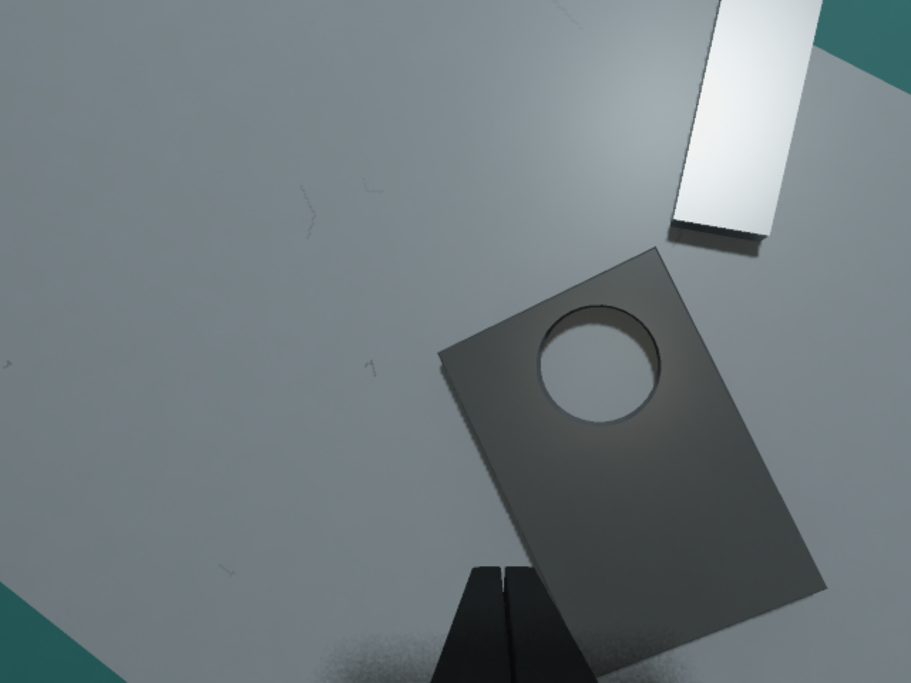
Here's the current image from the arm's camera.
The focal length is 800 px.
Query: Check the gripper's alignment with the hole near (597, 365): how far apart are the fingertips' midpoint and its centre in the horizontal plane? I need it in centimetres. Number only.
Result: 4.1
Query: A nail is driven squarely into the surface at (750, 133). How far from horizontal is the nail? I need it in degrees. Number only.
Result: 90
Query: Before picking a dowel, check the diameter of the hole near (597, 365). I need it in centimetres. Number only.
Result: 2.9
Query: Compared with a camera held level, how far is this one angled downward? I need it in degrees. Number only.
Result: 79
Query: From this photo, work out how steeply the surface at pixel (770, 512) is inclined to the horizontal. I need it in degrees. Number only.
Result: 0
